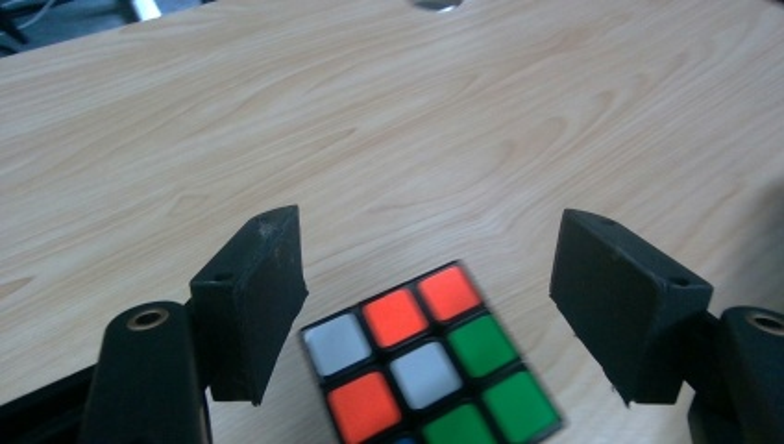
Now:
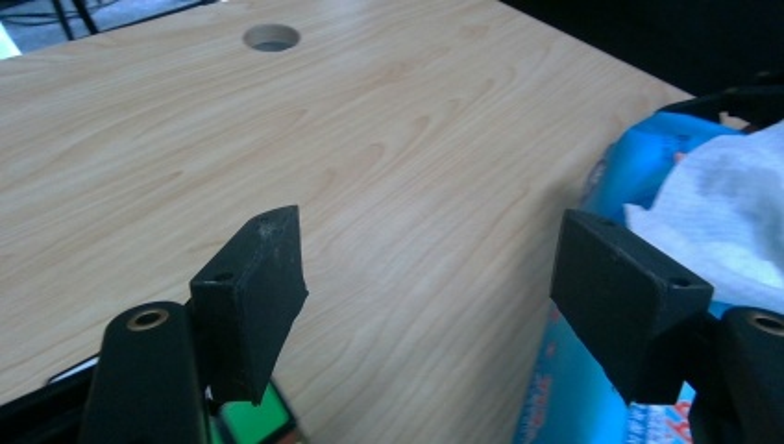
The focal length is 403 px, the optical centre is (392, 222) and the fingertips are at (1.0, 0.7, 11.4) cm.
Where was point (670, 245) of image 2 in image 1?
out of view
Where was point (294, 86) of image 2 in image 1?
[462, 48]
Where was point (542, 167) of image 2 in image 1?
[757, 160]
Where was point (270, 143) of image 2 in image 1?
[443, 107]
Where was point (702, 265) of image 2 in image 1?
out of view
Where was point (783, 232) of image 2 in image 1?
out of view
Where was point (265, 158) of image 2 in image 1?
[439, 122]
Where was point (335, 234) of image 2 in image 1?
[520, 211]
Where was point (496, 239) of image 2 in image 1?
[706, 239]
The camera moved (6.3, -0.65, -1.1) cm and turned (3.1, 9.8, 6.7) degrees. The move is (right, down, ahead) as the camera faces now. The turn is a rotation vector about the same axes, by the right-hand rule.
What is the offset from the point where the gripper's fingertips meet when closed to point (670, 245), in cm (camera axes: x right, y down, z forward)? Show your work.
Same point in image 1: out of view, so can't triangulate
Depth ≈ 15.3 cm
Right of the camera = (x - centre x) · depth / focal length = (670 - 392) · 15.3 / 403 = 10.6 cm
Down from the camera = (y - centre y) · depth / focal length = (245 - 222) · 15.3 / 403 = 0.9 cm
Offset = (right, down, depth) - fingertips = (10.6, 0.9, 15.3) - (1.0, 0.7, 11.4) = (9.6, 0.2, 3.9) cm
Between the fingers? no
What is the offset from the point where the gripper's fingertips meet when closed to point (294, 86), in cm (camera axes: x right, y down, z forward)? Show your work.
Same point in image 1: (462, 48)
Lens distortion: small
Without the rotation = (462, 48) rotated by (-3.1, -9.8, -6.7) degrees = (373, 72)
Shift in x = 373 - 294 = 79 px
Pixels from centre = 373 - 392 = -19 px
Depth = (focal length · move right - pixels from centre · move ahead) / shift = (403 · 6.3 - (-19) · (-1.1)) / 79 = (2538.9 - 20.9) / 79 = 2518 / 79 = 31.9 cm
Right of the camera = (x - centre x) · depth / focal length = (294 - 392) · 31.9 / 403 = -7.8 cm
Down from the camera = (y - centre y) · depth / focal length = (86 - 222) · 31.9 / 403 = -10.8 cm
Offset = (right, down, depth) - fingertips = (-7.8, -10.8, 31.9) - (1.0, 0.7, 11.4) = (-8.8, -11.5, 20.5) cm
Between the fingers? no
